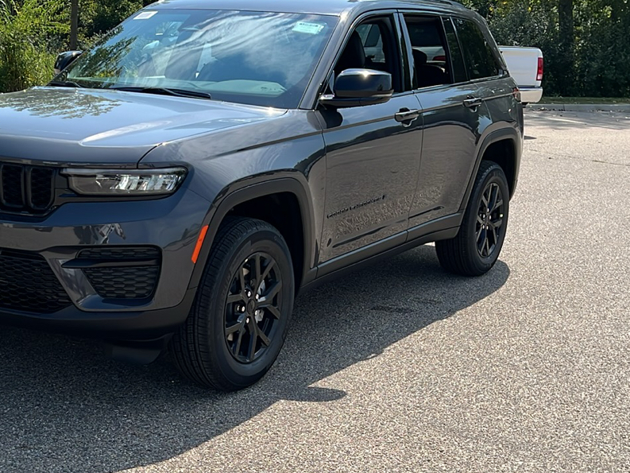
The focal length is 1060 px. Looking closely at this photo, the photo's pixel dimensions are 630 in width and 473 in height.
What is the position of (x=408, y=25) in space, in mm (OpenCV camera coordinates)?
(547, -1237, 6285)

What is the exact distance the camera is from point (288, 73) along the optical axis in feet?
17.3

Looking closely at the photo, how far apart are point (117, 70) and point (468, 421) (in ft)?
8.59

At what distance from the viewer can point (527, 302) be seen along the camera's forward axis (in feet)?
22.0

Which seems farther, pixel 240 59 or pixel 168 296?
pixel 240 59

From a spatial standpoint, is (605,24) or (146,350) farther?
(605,24)

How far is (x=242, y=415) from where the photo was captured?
448cm

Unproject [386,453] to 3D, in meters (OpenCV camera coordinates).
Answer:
(0.27, 0.84, 4.18)

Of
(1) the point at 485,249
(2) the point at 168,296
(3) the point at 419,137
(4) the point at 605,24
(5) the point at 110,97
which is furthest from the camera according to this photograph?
(4) the point at 605,24

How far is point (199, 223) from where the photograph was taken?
4218 mm

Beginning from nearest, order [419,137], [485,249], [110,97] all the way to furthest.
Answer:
[110,97]
[419,137]
[485,249]

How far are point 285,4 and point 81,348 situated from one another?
2214mm

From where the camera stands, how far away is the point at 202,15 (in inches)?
231

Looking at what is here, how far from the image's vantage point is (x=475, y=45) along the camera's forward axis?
7176mm

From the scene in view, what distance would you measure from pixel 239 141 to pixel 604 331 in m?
2.70

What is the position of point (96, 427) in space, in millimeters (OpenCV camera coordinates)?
(-876, 765, 4209)

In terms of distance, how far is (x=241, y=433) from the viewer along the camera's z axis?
168 inches

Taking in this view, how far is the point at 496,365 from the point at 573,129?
1534 centimetres

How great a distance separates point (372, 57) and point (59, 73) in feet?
5.88

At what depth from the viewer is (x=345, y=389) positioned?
491cm

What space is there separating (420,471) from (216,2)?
312cm

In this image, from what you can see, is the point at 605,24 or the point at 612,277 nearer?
the point at 612,277

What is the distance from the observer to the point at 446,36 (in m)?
6.70
